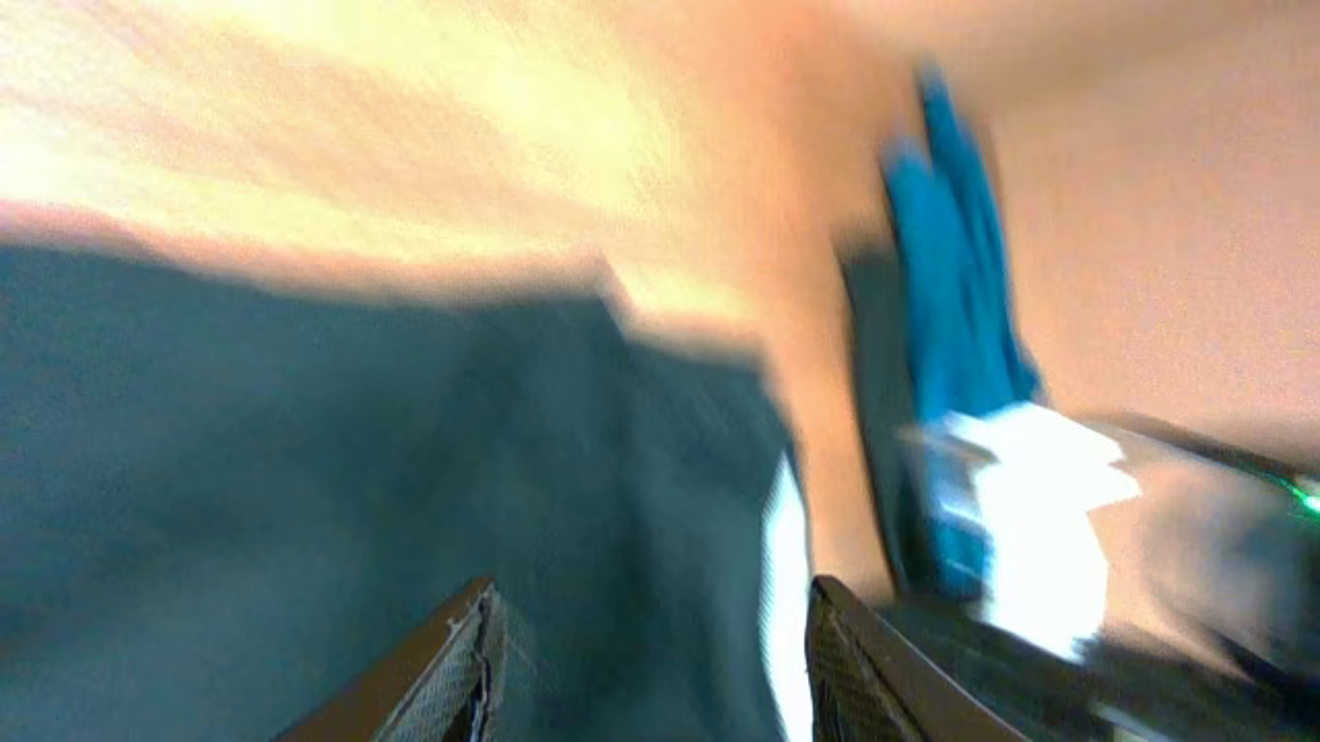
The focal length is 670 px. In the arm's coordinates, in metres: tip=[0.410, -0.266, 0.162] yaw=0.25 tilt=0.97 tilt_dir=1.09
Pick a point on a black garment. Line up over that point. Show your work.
Black garment: at (291, 460)
Spot straight below the gripper: (284, 550)
Gap right in the picture ≈ -0.001 m
Gap up in the picture ≈ 0.029 m
Picture right, in the arm's axes = (cos(yaw), sin(yaw)) = (cos(0.25), sin(0.25)) = (0.969, 0.247)
Picture up, in the arm's axes = (-sin(yaw), cos(yaw)) = (-0.247, 0.969)
Move = gap right × picture right + gap up × picture up = -0.001 × (0.969, 0.247) + 0.029 × (-0.247, 0.969) = (-0.008, 0.028) m
New position = tip + move = (0.410, -0.266) + (-0.008, 0.028) = (0.402, -0.238) m
Length of the move = √((-0.008)² + 0.028²) = 0.029 m
Lined up to begin with (within 0.02 m)? 0.029 ≥ 0.02, so no
